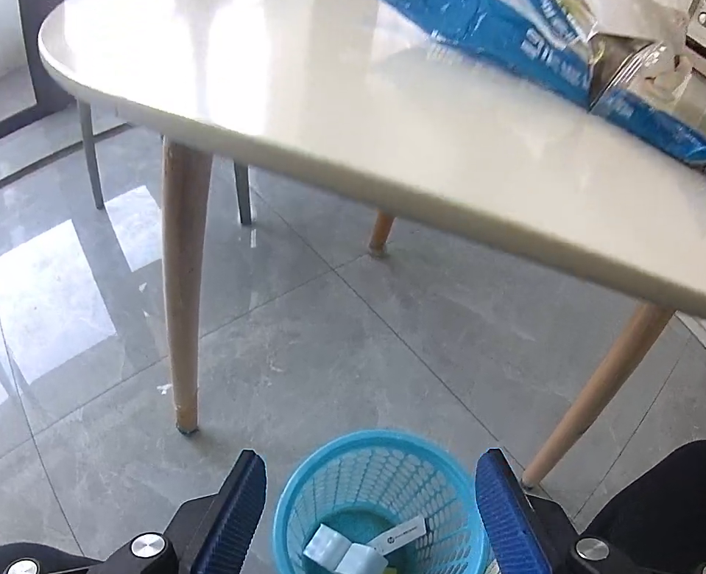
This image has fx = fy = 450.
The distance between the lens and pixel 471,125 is 13.4 cm.
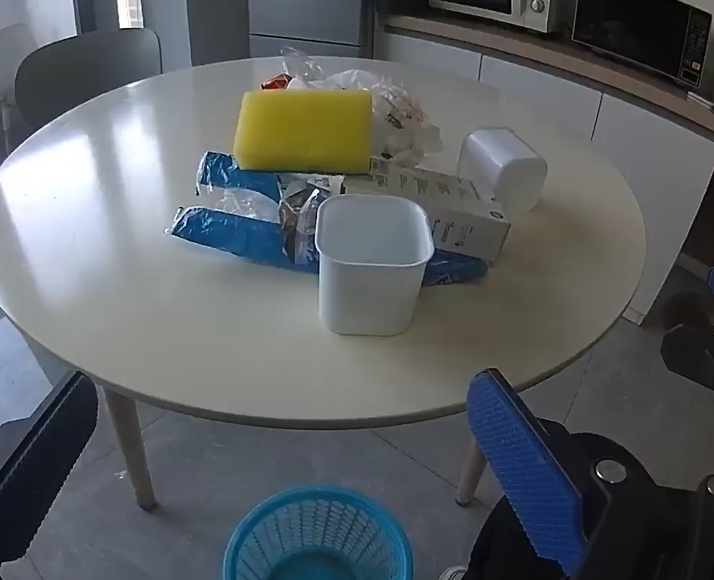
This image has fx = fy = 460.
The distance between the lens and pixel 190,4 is 142.1 cm.
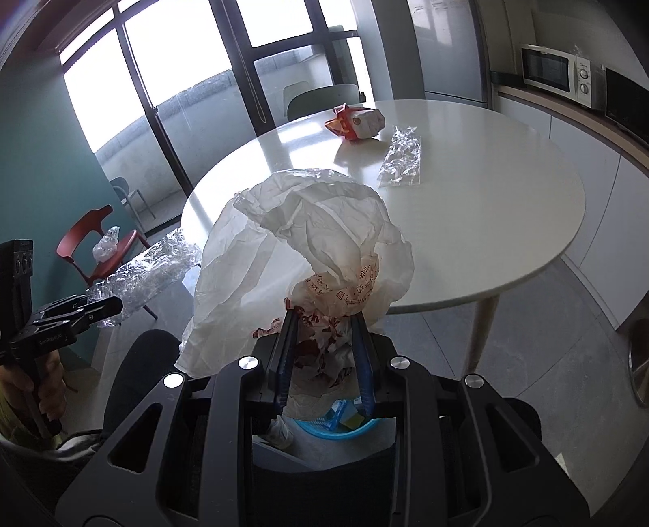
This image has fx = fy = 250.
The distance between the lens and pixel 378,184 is 29.1 cm.
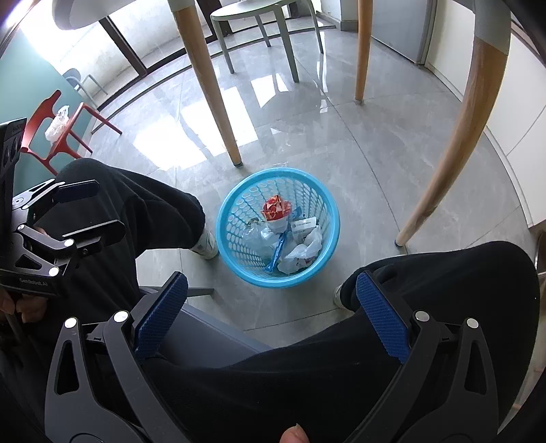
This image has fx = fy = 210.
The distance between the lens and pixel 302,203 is 58.8 cm.
